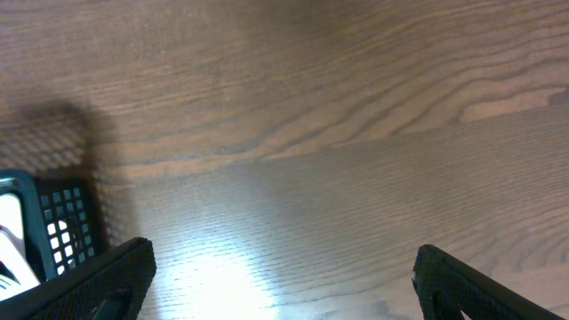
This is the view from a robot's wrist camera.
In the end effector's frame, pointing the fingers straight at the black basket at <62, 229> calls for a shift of 19.4 cm left and 9.0 cm down.
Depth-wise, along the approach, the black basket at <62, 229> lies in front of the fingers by 13.0 cm.
